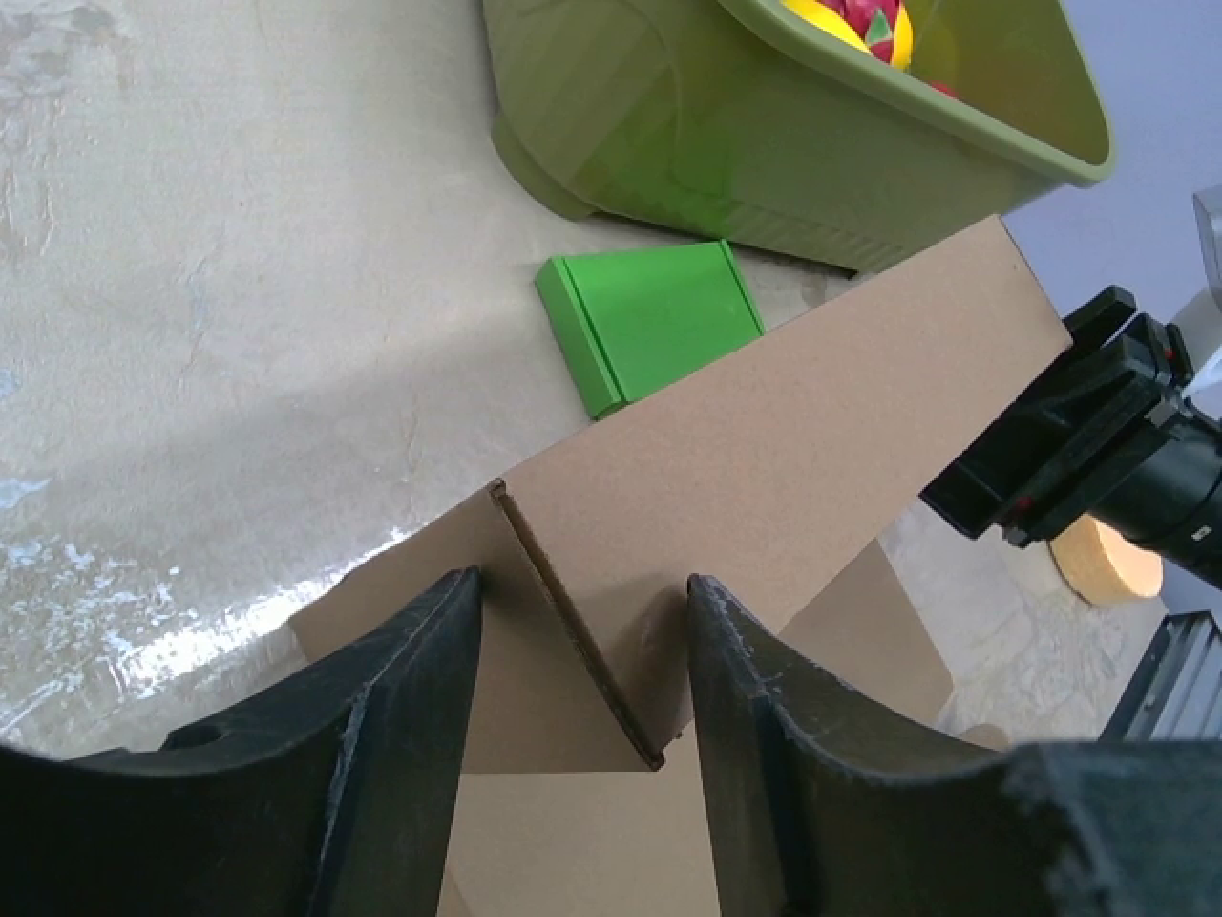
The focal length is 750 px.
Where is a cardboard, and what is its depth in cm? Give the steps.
Position in the image: (760, 469)
Opposite edges: (632, 406), (776, 629)
Size in pixels = √((776 - 632)² + (629 - 406)²) = 265 px
Real size ≈ 5.7 cm
Distance = focal length × real size / size in pixels = 750 × 5.7 / 265 = 16.1 cm
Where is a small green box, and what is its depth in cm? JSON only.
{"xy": [642, 316], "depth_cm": 38.8}
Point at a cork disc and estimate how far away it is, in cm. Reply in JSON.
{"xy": [1110, 572], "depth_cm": 57.7}
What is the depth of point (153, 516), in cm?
25.9
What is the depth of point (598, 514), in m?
0.144
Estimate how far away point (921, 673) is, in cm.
44.9
